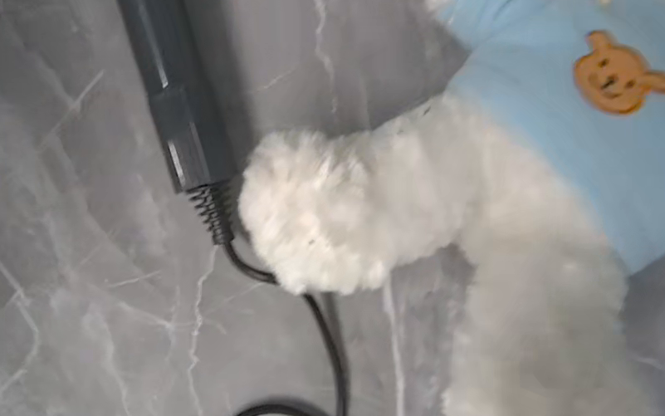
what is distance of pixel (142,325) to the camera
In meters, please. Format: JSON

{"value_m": 0.277}

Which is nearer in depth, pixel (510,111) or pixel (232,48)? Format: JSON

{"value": "pixel (510,111)"}

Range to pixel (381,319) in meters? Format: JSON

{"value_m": 0.315}

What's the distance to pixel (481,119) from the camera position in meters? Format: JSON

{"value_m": 0.265}

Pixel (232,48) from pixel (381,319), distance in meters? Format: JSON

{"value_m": 0.161}

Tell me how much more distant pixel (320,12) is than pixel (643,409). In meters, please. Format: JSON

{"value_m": 0.126}

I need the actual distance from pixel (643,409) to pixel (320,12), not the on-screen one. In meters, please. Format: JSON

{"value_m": 0.235}

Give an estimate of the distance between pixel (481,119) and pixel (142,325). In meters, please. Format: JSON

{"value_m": 0.188}

